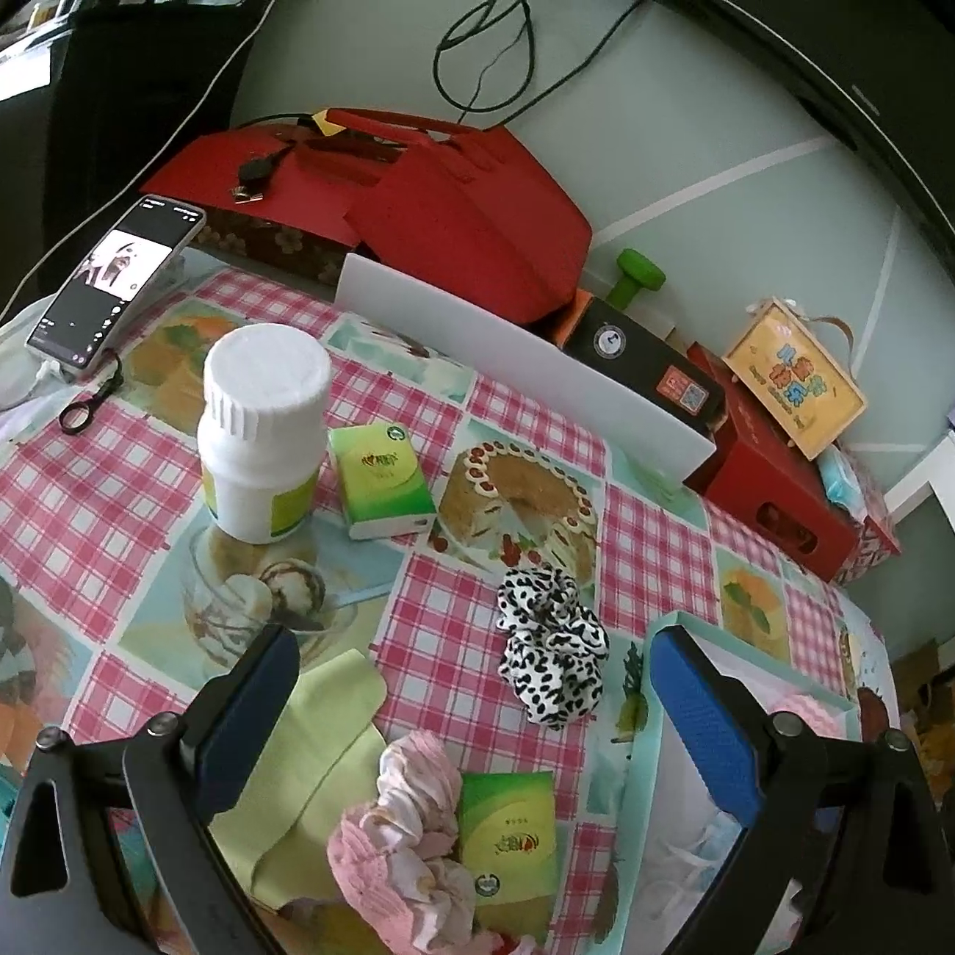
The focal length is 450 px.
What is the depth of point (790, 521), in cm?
49.9
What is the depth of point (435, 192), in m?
0.316
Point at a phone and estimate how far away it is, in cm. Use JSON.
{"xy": [136, 236], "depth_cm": 22.9}
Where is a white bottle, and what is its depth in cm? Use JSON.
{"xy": [267, 376], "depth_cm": 14.7}
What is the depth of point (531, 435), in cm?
34.5
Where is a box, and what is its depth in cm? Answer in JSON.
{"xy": [385, 492], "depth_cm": 23.8}
